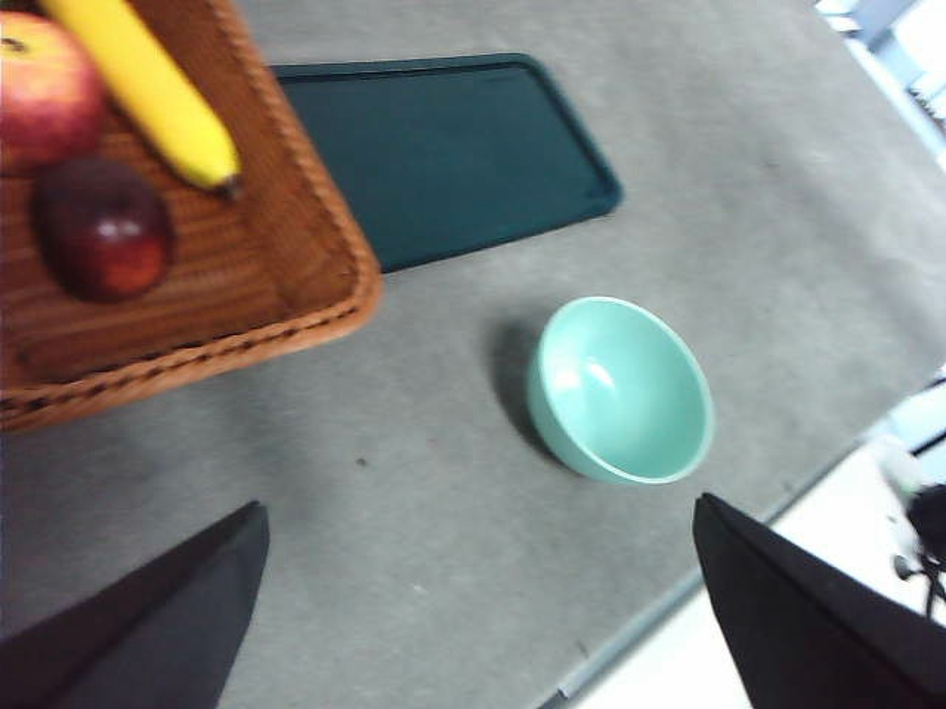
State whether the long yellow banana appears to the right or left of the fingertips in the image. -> left
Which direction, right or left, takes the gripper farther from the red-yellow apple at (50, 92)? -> right
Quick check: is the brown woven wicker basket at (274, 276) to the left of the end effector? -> yep
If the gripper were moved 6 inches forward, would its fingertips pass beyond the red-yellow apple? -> nope
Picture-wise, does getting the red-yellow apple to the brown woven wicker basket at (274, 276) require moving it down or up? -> down
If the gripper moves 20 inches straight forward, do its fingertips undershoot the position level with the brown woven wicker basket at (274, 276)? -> nope
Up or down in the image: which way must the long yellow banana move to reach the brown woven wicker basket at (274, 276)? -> down
